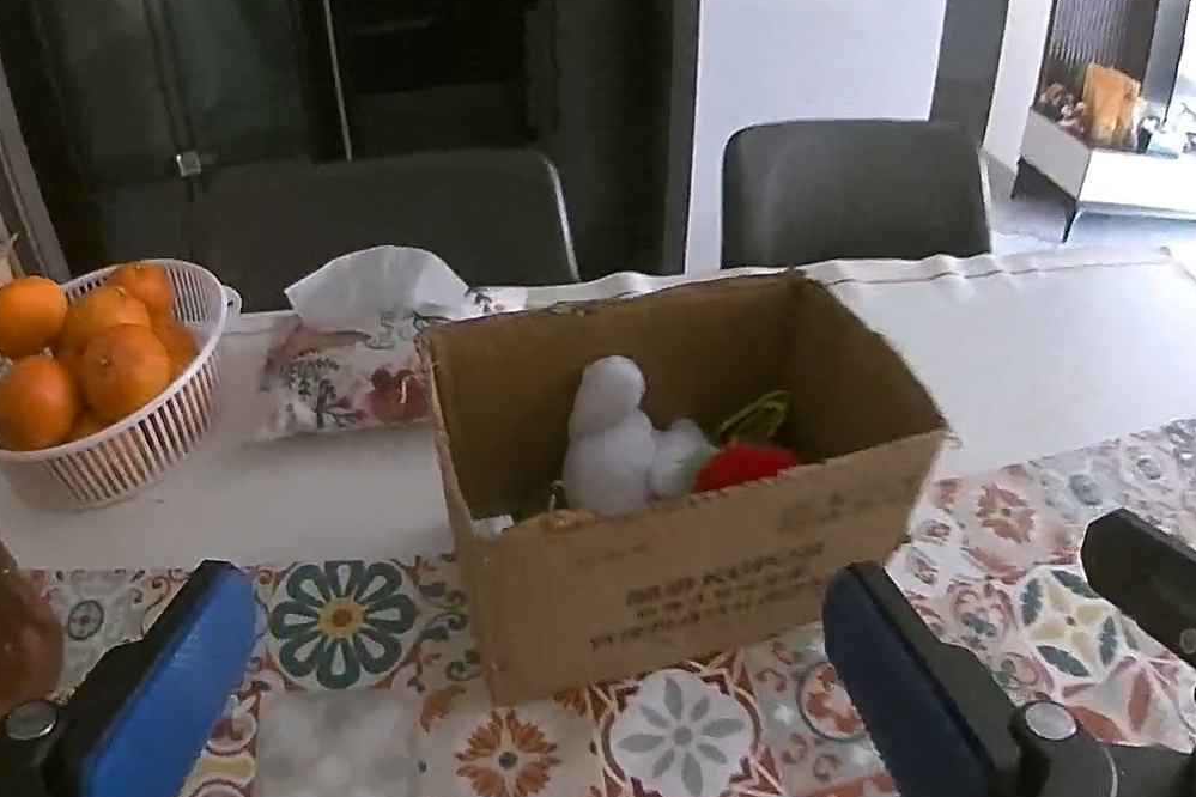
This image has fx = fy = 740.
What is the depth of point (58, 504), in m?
0.486
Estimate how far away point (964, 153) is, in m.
0.763
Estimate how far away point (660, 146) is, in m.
1.553
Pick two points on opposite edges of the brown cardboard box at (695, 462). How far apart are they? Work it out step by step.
Actual size ~ 20.3 cm
Edge pixels: (661, 290), (731, 645)
Size in pixels = sqrt((731 - 661)**2 + (645 - 290)**2) = 362 px
